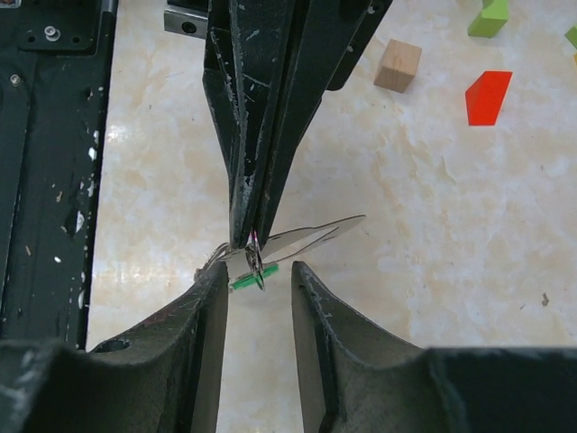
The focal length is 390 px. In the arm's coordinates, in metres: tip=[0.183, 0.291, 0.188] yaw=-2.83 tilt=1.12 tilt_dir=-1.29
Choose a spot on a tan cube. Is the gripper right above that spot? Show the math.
Tan cube: at (398, 63)
Spot straight below the gripper: (251, 298)
Offset right in the image ≈ 0.126 m
Offset up in the image ≈ 0.200 m
Image right, in the arm's axes = (cos(yaw), sin(yaw)) = (cos(-2.83), sin(-2.83)) = (-0.952, -0.307)
Image up, in the arm's axes = (-sin(yaw), cos(yaw)) = (0.307, -0.952)
Move = offset right × image right + offset up × image up = 0.126 × (-0.952, -0.307) + 0.200 × (0.307, -0.952) = (-0.059, -0.229) m
Target = tip + move = (0.183, 0.291) + (-0.059, -0.229) = (0.124, 0.062) m
Length of the move = √((-0.059)² + (-0.229)²) = 0.236 m
Lined up (within 0.02 m)? 0.236 ≥ 0.02, so no
